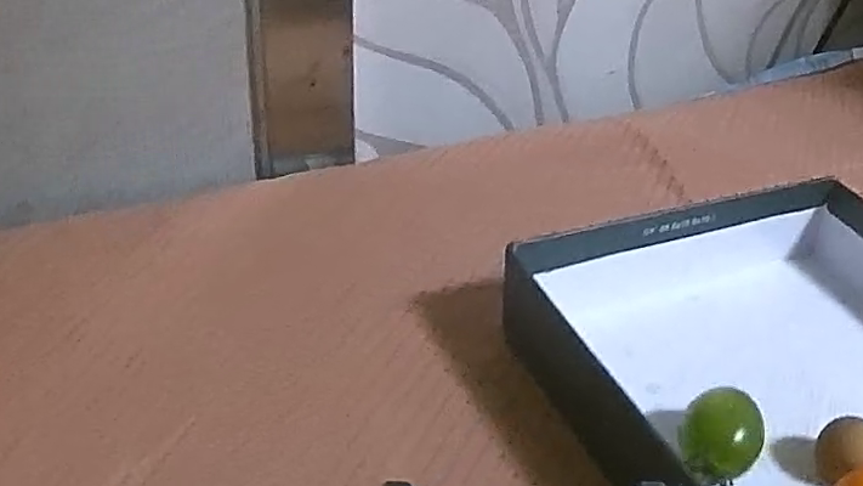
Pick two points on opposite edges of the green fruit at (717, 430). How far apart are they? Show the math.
Physical size ≈ 3.0 cm
Edge pixels: (694, 398), (746, 470)
Apparent size = √((746 − 694)² + (470 − 398)²) = 89 px
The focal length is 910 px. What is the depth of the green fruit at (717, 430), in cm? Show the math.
Depth = focal length × physical size / apparent size = 910 × 3.0 / 89 = 30.7 cm
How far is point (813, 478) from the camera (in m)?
0.31
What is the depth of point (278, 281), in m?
0.38
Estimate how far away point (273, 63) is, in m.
0.48
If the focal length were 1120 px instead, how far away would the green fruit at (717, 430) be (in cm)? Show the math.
Depth = focal length × physical size / apparent size = 1120 × 3.0 / 89 = 37.8 cm
